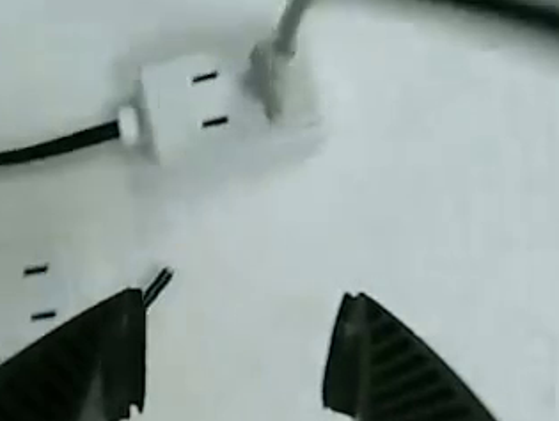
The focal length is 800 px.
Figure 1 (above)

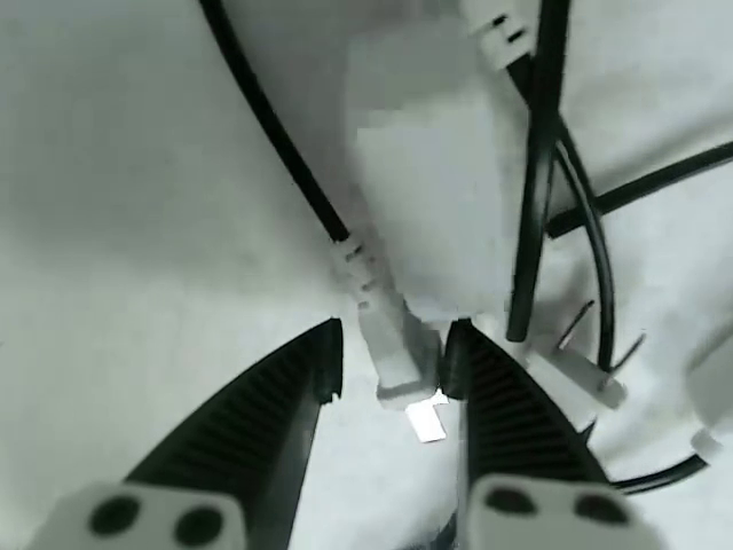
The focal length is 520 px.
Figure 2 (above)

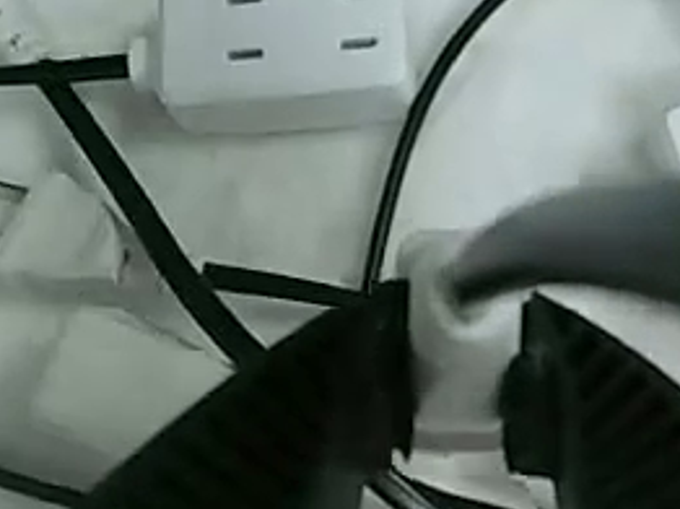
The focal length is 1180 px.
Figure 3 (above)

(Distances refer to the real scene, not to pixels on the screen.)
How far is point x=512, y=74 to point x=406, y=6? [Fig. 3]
Best guess: 28 millimetres.

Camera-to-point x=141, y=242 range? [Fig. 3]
Estimated at 233 millimetres.

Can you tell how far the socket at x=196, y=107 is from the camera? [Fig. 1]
Looks like 206 millimetres.

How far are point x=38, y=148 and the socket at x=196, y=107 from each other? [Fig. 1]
I get 49 millimetres.

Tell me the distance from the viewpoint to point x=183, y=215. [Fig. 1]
Close to 221 millimetres.

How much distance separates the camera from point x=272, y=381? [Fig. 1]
Approximately 218 millimetres.

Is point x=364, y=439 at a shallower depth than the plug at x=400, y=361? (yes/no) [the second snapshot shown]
No

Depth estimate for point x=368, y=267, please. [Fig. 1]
About 221 millimetres from the camera.

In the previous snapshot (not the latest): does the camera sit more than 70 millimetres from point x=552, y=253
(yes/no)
Yes

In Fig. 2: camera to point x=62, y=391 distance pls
Its depth is about 143 millimetres.

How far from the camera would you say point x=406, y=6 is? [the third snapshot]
Close to 251 millimetres.

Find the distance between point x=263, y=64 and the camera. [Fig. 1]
Its depth is about 201 millimetres.

